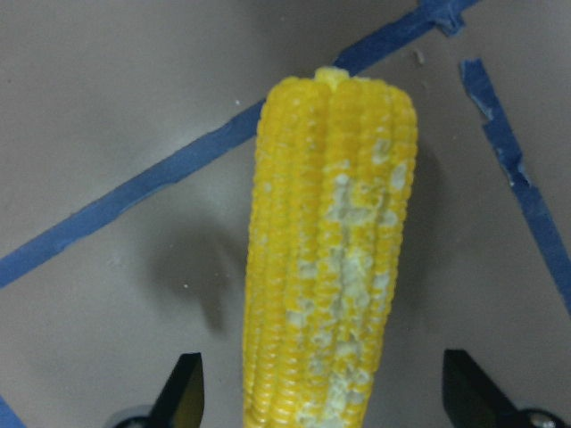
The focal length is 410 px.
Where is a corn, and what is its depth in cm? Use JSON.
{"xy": [335, 146], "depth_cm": 11.6}
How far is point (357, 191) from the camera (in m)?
0.117
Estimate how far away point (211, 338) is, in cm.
17.5
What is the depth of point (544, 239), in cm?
17.3
